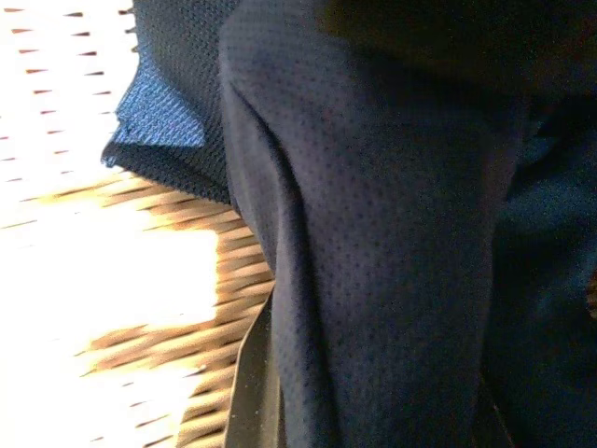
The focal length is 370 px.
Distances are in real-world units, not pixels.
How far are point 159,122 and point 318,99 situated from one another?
83 mm

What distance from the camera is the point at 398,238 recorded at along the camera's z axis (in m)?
0.063

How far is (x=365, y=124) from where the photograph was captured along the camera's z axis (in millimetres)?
65

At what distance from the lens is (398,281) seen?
6.3 centimetres

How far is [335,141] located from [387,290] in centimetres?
2.8

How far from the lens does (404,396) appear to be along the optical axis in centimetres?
6.1

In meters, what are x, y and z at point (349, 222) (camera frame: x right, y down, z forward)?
(0.010, -0.001, 0.065)

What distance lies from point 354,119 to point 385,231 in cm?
2.1

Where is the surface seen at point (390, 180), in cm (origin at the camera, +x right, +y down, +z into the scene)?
(1.7, -0.8, 6.4)

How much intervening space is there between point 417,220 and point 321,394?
35 millimetres

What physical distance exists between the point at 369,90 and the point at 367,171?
15 millimetres

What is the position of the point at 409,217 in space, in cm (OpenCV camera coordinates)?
(2.0, -0.2, 6.3)

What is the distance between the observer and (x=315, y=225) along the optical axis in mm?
69

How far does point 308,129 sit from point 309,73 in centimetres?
1.0

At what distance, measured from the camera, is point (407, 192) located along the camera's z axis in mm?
64

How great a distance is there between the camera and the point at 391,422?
62 millimetres

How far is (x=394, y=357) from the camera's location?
2.43 inches

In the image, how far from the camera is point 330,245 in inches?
2.63
